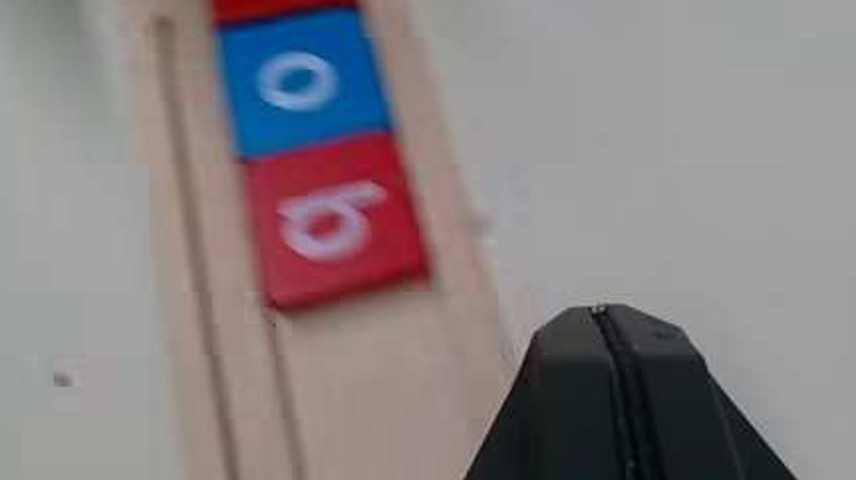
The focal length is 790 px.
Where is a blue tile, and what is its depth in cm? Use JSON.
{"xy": [302, 80], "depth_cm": 15.1}
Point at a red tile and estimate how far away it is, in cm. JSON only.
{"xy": [334, 219], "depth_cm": 14.1}
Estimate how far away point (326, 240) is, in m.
0.139
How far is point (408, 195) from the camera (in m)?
0.146
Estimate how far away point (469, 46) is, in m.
0.173
